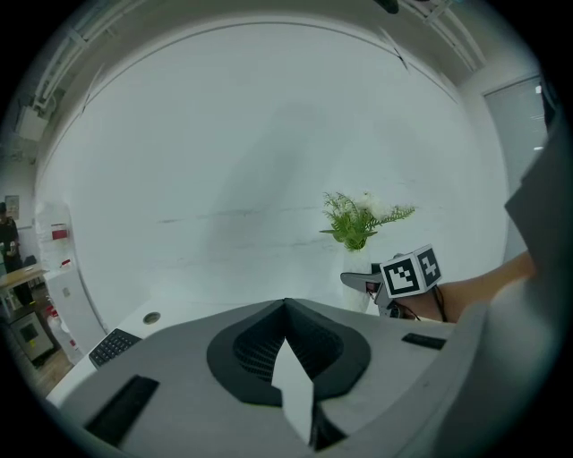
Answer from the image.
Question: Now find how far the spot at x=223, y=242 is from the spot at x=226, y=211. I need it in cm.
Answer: 10.0 cm

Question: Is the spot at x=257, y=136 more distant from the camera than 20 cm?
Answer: Yes

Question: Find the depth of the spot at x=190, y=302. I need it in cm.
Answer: 41.7 cm

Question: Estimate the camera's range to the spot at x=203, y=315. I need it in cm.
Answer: 42.6 cm

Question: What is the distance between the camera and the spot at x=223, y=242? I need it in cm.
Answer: 40.5 cm

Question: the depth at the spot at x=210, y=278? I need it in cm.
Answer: 41.4 cm

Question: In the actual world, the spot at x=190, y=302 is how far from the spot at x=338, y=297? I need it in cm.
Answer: 57.3 cm

